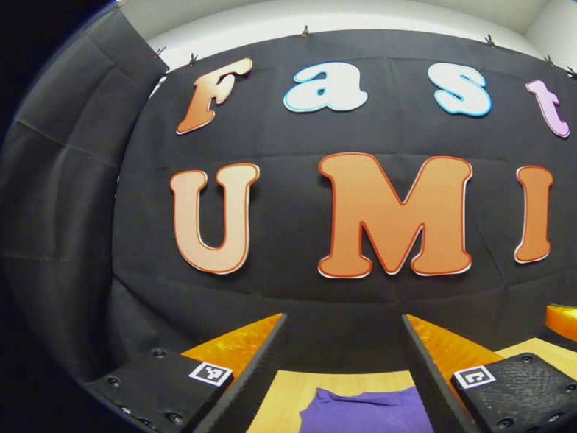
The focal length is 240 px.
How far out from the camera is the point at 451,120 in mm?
327

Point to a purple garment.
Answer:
[363,423]

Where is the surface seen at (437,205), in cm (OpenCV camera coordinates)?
(24.6, -2.1, 33.5)

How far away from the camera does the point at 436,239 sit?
337mm

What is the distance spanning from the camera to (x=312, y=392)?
15.91 inches

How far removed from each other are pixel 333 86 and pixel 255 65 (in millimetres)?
251

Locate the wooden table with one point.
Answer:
[287, 392]

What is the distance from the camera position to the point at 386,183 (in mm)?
368

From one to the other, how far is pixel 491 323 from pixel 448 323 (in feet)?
0.374

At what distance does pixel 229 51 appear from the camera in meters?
0.563

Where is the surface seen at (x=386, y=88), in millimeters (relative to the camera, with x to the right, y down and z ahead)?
(178, -291, 373)

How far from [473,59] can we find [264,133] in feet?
1.741

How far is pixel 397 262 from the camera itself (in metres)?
0.365

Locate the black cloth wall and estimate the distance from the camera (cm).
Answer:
(352, 297), 40.1 cm

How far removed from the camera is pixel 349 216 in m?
0.395

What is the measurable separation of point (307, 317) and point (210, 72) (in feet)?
2.586

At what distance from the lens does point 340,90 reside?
1.345 ft

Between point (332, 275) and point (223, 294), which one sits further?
point (223, 294)

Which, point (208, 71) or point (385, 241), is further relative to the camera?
point (208, 71)

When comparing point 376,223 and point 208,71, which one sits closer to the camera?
point 376,223
